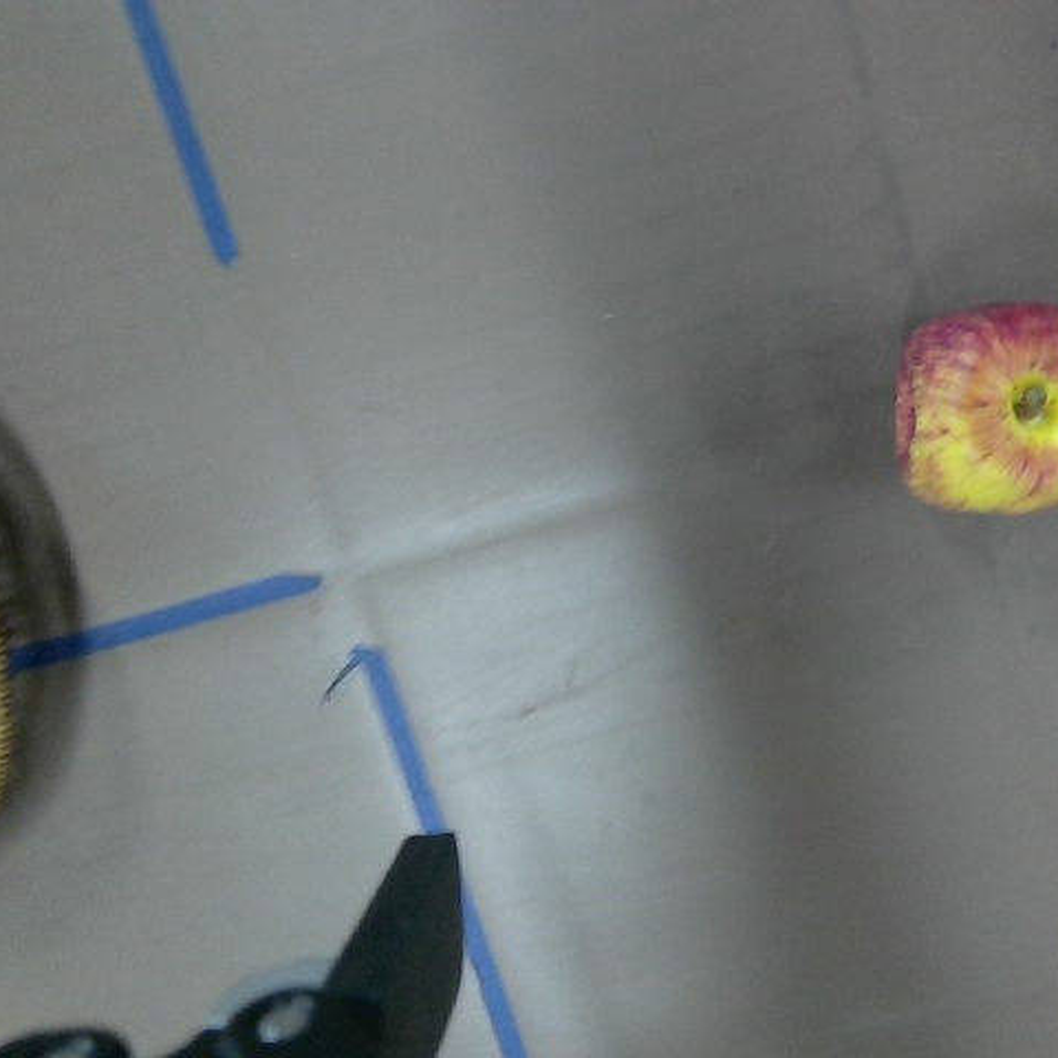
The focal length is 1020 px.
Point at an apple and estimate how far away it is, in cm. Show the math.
Pixel: (1010, 402)
Endpoints: (1009, 305), (1009, 512)
Apparent size = 512 - 305 = 207 px
Real size ~ 6.5 cm
Distance from the camera = focal length * real size / apparent size = 1020 * 6.5 / 207 = 32.0 cm
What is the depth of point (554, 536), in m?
0.39
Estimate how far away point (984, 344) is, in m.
0.31
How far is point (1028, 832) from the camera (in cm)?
39.4
